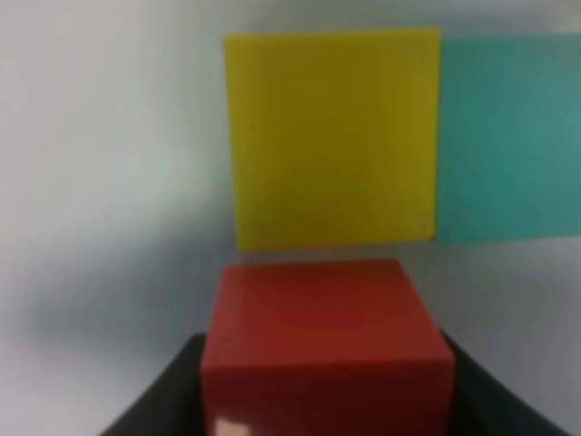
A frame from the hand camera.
**Question:** Quick check: is the yellow block seen at (333, 111) less than 9 cm wide?
Options: Yes | No
**Answer:** Yes

**Question:** With respect to the picture, does the yellow block seen at (333, 111) head down or up to reach the red block seen at (321, 349)?
Options: down | up
**Answer:** down

